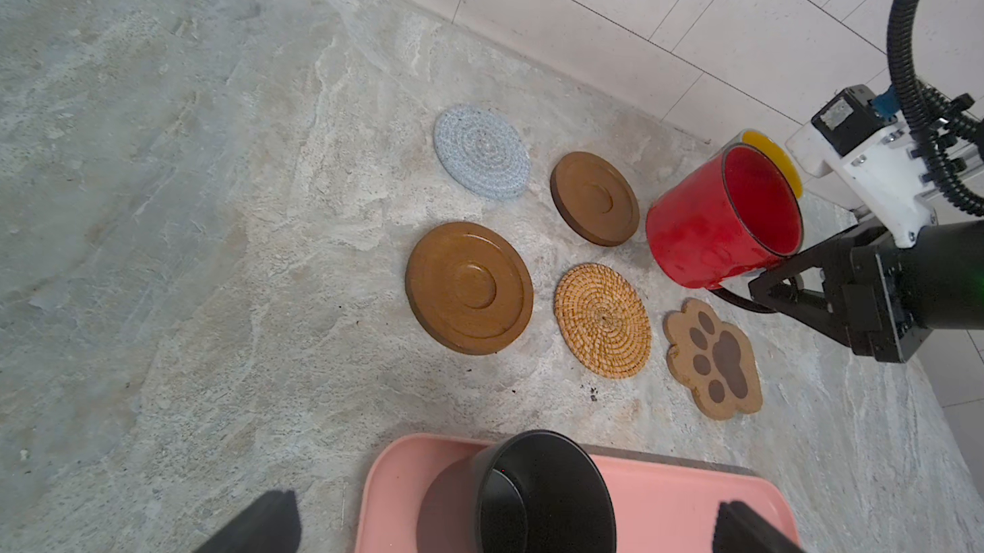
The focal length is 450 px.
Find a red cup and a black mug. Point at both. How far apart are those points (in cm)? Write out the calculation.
Red cup: pixel (724, 224), depth ≈ 33.2 cm
Black mug: pixel (517, 536), depth ≈ 30.6 cm
Difference in the image plane ≈ 24.9 cm
Depth difference = 33.2 − 30.6 = 2.6 cm
Distance = √(difference in the image plane² + depth difference²) = √(24.9² + 2.6²) = 25.0 cm
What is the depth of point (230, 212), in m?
0.33
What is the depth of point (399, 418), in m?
0.31
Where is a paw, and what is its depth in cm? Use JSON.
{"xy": [711, 353], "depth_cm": 47.0}
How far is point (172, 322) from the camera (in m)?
0.28
